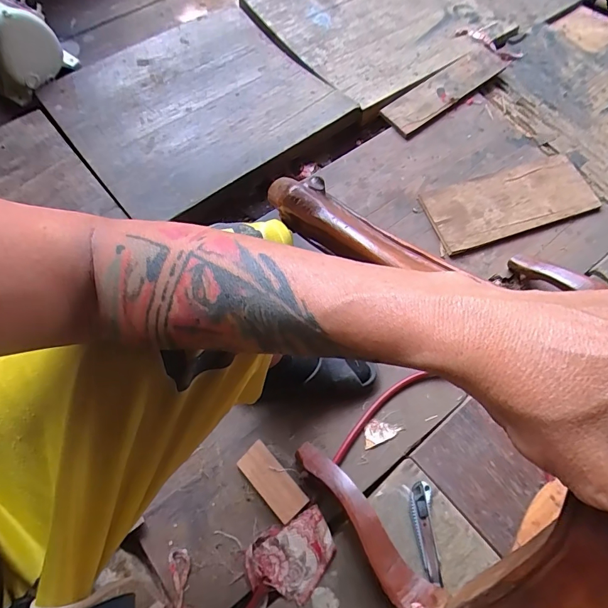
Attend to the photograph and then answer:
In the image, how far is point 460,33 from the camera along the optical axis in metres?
1.178

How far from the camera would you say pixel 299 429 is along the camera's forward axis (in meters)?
0.719

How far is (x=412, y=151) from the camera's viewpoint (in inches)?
38.78

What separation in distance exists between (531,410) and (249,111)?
1.035 meters

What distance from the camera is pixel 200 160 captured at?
93.9 centimetres

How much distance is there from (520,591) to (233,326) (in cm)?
22.1

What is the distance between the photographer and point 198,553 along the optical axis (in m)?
0.642

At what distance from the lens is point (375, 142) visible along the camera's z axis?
0.988m

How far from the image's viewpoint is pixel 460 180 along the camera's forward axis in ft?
3.161

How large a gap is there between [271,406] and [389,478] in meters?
0.243

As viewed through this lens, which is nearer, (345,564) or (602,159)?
(345,564)

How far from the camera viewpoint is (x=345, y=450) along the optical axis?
2.332 ft

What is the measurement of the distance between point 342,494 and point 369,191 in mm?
637

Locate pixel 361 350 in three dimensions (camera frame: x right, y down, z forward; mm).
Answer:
(27, 22, 187)

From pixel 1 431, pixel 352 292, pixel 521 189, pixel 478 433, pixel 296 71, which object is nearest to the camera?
pixel 352 292

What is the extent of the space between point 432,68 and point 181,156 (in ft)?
2.355

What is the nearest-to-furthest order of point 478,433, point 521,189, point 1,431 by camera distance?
1. point 1,431
2. point 478,433
3. point 521,189

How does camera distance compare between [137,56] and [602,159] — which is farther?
[137,56]

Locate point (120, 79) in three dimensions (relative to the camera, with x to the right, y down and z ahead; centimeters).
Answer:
(-51.3, -62.9, 111.1)

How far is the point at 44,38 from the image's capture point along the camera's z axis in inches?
40.48

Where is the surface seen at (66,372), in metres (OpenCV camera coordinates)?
(-0.173, 0.050, 0.290)

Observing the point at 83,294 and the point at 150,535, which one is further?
the point at 150,535

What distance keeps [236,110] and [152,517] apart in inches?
36.35
